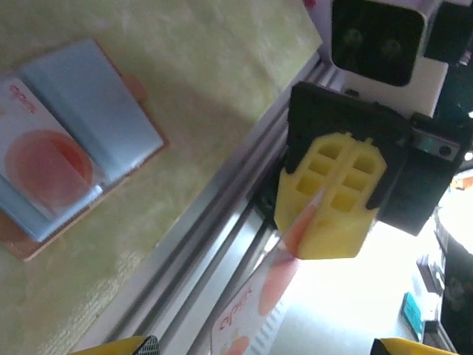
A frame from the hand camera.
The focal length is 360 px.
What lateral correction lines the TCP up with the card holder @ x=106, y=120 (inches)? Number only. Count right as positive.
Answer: -4.9
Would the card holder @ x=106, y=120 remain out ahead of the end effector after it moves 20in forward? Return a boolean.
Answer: False
